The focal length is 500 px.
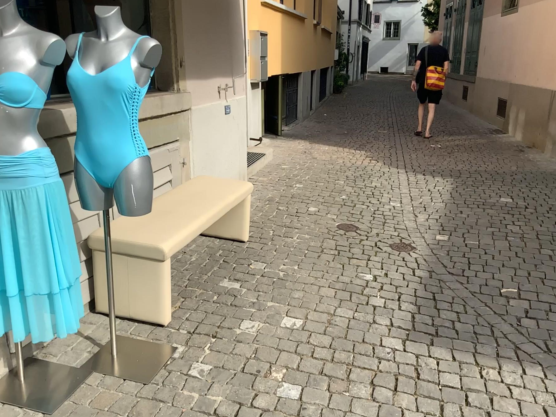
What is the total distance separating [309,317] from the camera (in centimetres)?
282

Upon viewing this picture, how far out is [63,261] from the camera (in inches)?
75.1

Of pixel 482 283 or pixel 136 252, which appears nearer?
pixel 136 252

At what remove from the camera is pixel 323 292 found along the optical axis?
3.13 m

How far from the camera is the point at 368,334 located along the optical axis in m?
2.70

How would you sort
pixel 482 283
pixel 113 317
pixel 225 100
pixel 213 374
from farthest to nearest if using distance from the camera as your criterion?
pixel 225 100 > pixel 482 283 > pixel 113 317 > pixel 213 374

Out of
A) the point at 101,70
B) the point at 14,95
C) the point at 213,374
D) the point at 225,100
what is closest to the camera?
the point at 14,95

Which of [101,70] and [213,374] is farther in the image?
[213,374]

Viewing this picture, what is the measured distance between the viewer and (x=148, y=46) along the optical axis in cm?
196

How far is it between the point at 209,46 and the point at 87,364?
2605 mm

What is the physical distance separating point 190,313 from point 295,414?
0.95 metres

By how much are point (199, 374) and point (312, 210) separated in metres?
2.58

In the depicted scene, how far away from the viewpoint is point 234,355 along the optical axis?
2439mm

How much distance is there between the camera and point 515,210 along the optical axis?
4923 millimetres

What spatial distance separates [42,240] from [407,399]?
5.48 ft

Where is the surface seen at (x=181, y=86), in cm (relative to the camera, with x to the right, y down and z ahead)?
(-69, -86, 352)

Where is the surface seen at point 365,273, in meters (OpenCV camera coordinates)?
(0.60, 0.45, 3.44)

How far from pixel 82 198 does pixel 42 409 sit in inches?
35.3

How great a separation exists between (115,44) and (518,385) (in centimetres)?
232

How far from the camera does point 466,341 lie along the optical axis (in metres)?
2.69

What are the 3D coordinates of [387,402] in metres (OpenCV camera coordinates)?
(0.48, 0.85, 2.19)

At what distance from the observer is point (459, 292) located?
3.24m

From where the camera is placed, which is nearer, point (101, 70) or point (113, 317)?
point (101, 70)
